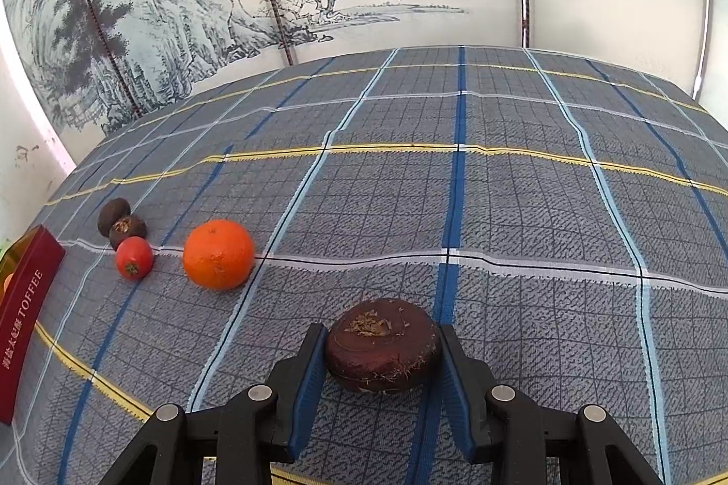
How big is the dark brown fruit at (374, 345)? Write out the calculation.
Actual size ≈ 3.9 cm
Edges: (325, 345), (440, 345)
Size in the image = 440 − 325 = 115 px
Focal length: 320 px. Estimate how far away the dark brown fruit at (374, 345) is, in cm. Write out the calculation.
Depth = focal length × actual size ÷ size in the image = 320 × 3.9 ÷ 115 = 10.9 cm
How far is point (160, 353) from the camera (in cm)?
14.2
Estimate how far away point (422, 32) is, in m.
0.51
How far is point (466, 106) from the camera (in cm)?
26.3
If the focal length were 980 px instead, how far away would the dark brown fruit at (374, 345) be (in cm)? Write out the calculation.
Depth = focal length × actual size ÷ size in the image = 980 × 3.9 ÷ 115 = 33.2 cm
